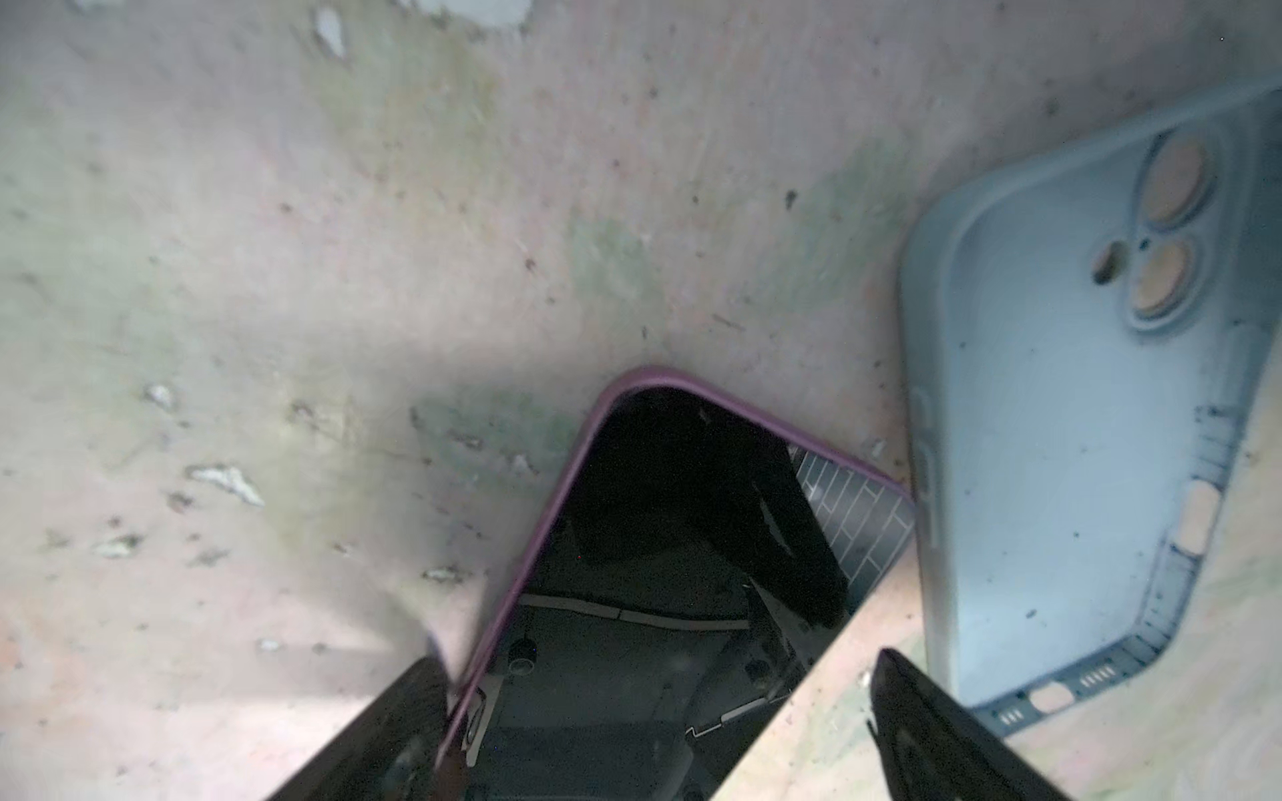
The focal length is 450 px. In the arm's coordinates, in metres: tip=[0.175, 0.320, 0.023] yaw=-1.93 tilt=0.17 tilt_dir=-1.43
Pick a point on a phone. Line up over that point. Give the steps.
Phone: at (718, 535)
Spot straight below the gripper: (639, 638)
Gap right in the picture ≈ 0.017 m
Gap up in the picture ≈ 0.023 m
Picture right, in the arm's axes = (cos(yaw), sin(yaw)) = (cos(-1.93), sin(-1.93)) = (-0.352, -0.936)
Picture up, in the arm's axes = (-sin(yaw), cos(yaw)) = (0.936, -0.352)
Move = gap right × picture right + gap up × picture up = 0.017 × (-0.352, -0.936) + 0.023 × (0.936, -0.352) = (0.016, -0.024) m
Target = tip + move = (0.175, 0.320) + (0.016, -0.024) = (0.191, 0.296) m
Length of the move = √(0.016² + (-0.024)²) = 0.029 m
Lined up before moving (within 0.02 m)? 0.029 ≥ 0.02, so no
